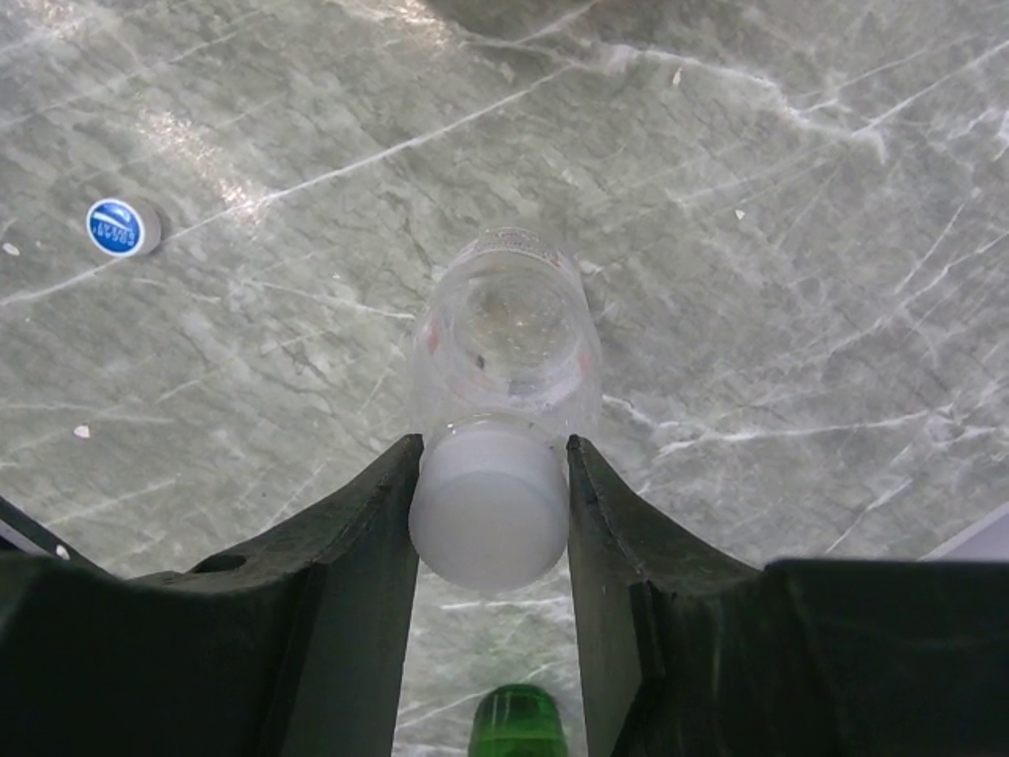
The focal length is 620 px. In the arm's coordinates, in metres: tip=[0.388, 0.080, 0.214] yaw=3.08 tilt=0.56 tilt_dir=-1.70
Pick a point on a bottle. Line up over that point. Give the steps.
Bottle: at (516, 724)
Going straight down, the gripper lands at: (494, 451)
Gap right in the picture ≈ 0.008 m
Gap up in the picture ≈ -0.279 m
Picture right, in the arm's axes = (cos(yaw), sin(yaw)) = (cos(3.08), sin(3.08)) = (-0.998, 0.062)
Picture up, in the arm's axes = (-sin(yaw), cos(yaw)) = (-0.062, -0.998)
Move = gap right × picture right + gap up × picture up = 0.008 × (-0.998, 0.062) + (-0.279) × (-0.062, -0.998) = (0.009, 0.279) m
New position = tip + move = (0.388, 0.080) + (0.009, 0.279) = (0.397, 0.359) m
Length of the move = √(0.009² + 0.279²) = 0.279 m
Lined up before the move (within 0.02 m)? 0.279 ≥ 0.02, so no
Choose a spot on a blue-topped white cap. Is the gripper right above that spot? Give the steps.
Blue-topped white cap: at (123, 227)
Going straight down, the gripper lands at: (494, 451)
Gap right in the picture ≈ -0.187 m
Gap up in the picture ≈ 0.040 m
Picture right, in the arm's axes = (cos(yaw), sin(yaw)) = (cos(3.08), sin(3.08)) = (-0.998, 0.062)
Picture up, in the arm's axes = (-sin(yaw), cos(yaw)) = (-0.062, -0.998)
Move = gap right × picture right + gap up × picture up = -0.187 × (-0.998, 0.062) + 0.040 × (-0.062, -0.998) = (0.184, -0.052) m
New position = tip + move = (0.388, 0.080) + (0.184, -0.052) = (0.572, 0.028) m
Length of the move = √(0.184² + (-0.052)²) = 0.191 m
Lined up (within 0.02 m)? 0.191 ≥ 0.02, so no
